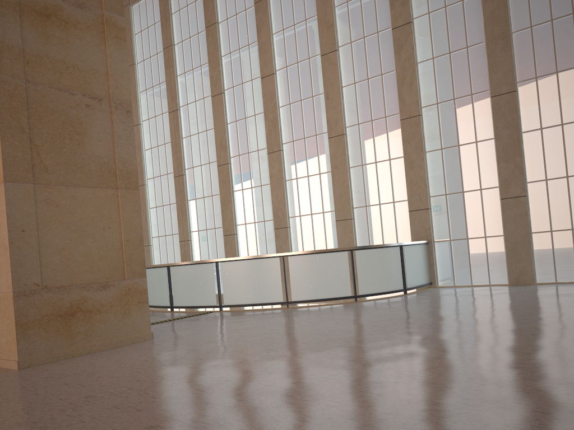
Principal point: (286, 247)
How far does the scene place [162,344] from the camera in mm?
10773

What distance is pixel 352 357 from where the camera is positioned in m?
7.74

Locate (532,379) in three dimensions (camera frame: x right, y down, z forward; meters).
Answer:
(2.83, 1.52, 5.70)

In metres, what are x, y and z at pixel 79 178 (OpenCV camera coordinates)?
(-4.40, -1.46, 10.55)

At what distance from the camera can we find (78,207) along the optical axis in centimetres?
1046

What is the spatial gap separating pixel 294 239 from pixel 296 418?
17.4 metres

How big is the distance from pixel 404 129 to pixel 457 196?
328 centimetres

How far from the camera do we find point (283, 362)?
7.81 meters

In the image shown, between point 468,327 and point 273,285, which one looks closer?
point 468,327

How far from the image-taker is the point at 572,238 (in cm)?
1574

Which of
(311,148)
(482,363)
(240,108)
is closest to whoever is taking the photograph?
(482,363)

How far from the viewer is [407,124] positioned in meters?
18.7

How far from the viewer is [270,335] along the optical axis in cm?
1061

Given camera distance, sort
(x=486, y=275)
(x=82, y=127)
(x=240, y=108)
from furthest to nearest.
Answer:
(x=240, y=108) → (x=486, y=275) → (x=82, y=127)

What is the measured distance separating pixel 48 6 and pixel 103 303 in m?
6.32

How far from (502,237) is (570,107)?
4562 millimetres

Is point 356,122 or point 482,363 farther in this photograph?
point 356,122

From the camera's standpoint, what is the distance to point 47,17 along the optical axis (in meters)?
10.3

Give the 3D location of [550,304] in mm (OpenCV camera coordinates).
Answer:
(6100, 1329, 11473)

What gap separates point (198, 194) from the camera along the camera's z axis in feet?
85.2

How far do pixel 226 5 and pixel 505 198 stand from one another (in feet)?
53.3

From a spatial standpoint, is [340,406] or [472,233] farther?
[472,233]

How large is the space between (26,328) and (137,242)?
10.1 feet
